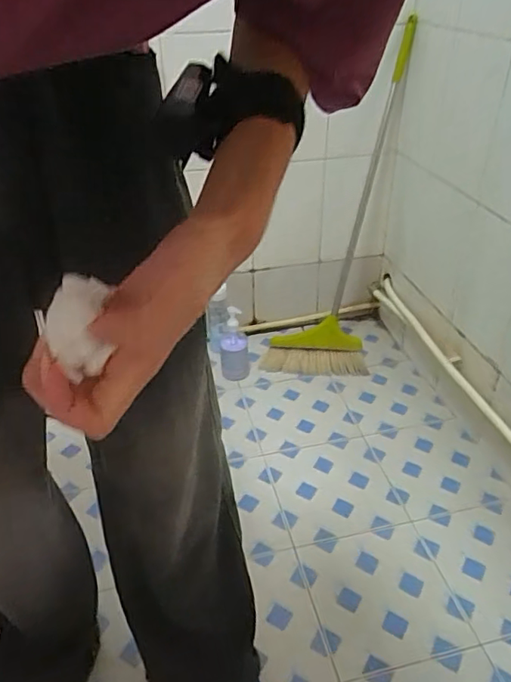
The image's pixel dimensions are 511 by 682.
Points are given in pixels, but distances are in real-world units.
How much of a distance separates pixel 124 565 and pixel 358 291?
1.15 metres

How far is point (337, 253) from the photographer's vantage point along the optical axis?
151.7cm

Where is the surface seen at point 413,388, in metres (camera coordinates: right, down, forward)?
(0.420, 0.126, 1.451)

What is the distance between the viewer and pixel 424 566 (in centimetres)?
104.7

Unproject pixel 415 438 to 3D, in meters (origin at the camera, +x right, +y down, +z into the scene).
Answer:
(0.390, 0.239, 1.328)

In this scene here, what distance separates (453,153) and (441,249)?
0.781 feet

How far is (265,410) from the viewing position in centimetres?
141.4

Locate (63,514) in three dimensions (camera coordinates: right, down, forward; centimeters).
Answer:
(-28.7, 25.9, 81.3)

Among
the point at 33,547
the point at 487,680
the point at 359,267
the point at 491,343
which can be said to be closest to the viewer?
the point at 33,547

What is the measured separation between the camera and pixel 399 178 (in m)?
1.56

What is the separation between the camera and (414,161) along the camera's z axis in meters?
1.47

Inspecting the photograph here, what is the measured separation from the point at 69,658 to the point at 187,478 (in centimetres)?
37.0

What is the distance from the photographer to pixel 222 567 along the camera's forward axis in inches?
32.28

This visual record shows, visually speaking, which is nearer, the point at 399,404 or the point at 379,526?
the point at 379,526

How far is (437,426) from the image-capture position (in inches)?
53.01

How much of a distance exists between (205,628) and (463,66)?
121.9 cm

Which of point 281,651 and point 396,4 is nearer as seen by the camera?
point 396,4

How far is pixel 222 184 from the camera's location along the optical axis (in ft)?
1.10

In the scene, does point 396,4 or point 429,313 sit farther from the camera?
point 429,313

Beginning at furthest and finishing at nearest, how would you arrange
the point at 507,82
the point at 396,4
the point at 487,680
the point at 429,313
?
1. the point at 429,313
2. the point at 507,82
3. the point at 487,680
4. the point at 396,4

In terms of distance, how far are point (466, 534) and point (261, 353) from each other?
0.73 meters

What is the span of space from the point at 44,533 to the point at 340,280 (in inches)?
40.33

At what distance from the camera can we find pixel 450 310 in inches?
52.56
